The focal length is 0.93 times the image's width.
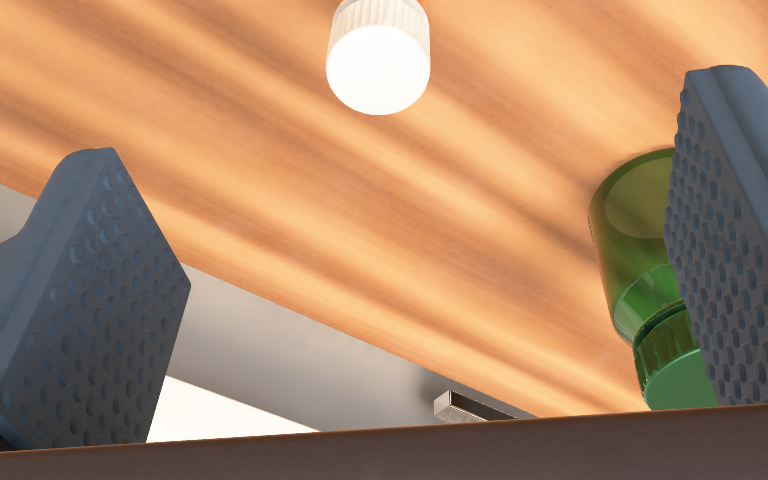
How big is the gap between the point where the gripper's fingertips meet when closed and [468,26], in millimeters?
148

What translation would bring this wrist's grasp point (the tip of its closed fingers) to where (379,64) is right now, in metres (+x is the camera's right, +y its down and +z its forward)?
(-0.004, -0.031, 0.030)

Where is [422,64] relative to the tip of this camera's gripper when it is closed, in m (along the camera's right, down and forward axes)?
(0.006, -0.031, 0.030)

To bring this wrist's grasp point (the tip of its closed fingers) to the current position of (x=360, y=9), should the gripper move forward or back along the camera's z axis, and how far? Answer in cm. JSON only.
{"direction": "forward", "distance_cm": 3.1}

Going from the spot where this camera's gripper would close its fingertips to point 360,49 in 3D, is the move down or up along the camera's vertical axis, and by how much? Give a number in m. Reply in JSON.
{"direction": "up", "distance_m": 0.034}

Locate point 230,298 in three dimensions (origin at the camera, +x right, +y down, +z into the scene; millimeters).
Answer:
(-118, 45, 551)

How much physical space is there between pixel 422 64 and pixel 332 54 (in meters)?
0.020

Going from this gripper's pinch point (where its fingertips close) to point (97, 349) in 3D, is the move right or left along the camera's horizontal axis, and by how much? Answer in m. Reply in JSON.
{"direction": "left", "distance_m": 0.048}

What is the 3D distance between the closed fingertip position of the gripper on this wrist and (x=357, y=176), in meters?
0.183

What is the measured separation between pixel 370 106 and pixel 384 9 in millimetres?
22

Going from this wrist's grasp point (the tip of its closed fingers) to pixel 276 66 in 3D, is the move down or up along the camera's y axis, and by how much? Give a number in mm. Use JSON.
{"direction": "up", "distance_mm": 58}

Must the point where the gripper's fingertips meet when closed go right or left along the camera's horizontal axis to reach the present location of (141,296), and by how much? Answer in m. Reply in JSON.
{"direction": "left", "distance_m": 0.047}

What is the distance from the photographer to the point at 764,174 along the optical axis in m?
0.092

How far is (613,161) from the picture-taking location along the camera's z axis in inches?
11.89

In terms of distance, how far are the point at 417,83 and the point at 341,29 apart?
0.069 ft

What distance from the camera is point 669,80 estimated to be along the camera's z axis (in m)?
0.273

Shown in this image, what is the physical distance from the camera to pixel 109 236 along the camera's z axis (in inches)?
4.70

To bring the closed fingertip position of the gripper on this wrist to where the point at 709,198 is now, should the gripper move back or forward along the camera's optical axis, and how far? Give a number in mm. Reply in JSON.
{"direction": "back", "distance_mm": 29}

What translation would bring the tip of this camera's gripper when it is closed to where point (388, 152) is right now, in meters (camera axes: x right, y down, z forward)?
(-0.001, -0.028, 0.171)

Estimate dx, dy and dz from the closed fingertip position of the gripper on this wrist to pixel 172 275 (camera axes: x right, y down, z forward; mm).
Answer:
(-45, 16, 11)
